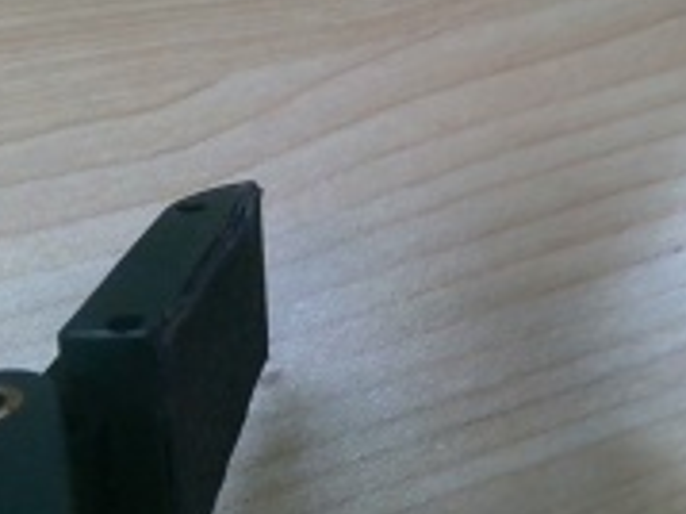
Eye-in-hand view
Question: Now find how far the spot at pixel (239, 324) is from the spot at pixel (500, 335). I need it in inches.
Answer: 1.9 in

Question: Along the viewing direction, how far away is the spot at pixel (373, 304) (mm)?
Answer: 127 mm

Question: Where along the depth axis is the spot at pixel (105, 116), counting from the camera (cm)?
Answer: 14.5 cm

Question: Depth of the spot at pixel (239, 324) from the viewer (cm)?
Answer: 9.0 cm

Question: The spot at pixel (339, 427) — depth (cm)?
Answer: 11.8 cm

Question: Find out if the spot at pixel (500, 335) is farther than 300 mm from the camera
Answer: no

